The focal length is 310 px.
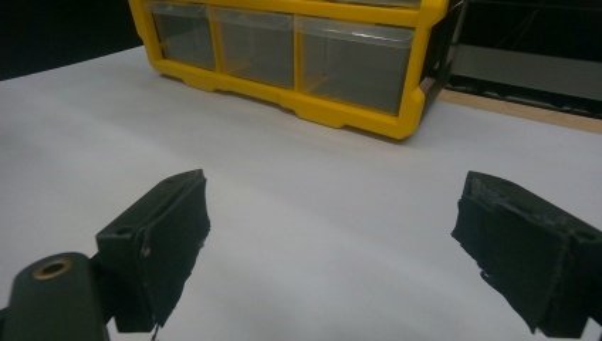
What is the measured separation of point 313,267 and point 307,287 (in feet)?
0.05

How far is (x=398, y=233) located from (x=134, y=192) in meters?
0.21

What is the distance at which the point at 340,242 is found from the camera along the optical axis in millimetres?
207

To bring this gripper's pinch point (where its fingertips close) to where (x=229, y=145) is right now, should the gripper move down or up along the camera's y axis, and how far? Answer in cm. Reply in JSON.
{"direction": "up", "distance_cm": 3.1}

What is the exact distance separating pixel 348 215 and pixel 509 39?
156.4 centimetres

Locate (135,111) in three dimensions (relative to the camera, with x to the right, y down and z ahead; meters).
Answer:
(-0.198, -0.070, 0.369)

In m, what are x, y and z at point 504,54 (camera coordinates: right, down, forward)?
(0.930, -0.526, 1.394)

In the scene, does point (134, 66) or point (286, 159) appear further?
point (134, 66)

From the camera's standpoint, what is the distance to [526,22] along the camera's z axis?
1.29 meters

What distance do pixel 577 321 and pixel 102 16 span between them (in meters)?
0.71

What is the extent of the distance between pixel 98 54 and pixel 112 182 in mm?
421

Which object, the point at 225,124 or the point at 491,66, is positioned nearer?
the point at 225,124

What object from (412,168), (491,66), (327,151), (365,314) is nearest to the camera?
(365,314)

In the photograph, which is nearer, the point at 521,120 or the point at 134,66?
the point at 521,120

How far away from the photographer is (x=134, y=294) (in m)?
0.07

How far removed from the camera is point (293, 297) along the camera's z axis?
0.572 ft

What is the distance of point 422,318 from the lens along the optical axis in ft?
0.54

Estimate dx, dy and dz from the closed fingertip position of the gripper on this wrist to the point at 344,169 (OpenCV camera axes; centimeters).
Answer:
(3.0, -0.7, 16.0)

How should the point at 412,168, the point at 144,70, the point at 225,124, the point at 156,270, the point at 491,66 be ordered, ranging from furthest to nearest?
the point at 491,66, the point at 144,70, the point at 225,124, the point at 412,168, the point at 156,270

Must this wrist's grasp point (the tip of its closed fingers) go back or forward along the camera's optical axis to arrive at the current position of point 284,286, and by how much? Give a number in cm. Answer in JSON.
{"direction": "forward", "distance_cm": 6.8}

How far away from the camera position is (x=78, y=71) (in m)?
0.48

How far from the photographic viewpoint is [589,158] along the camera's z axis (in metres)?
0.28

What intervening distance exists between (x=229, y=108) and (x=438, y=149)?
238mm

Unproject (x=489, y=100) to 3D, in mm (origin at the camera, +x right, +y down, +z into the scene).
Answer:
(240, -89, 391)

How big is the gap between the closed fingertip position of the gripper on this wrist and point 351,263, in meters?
0.10

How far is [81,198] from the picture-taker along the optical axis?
243 mm

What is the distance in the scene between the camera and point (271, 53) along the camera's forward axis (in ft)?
1.12
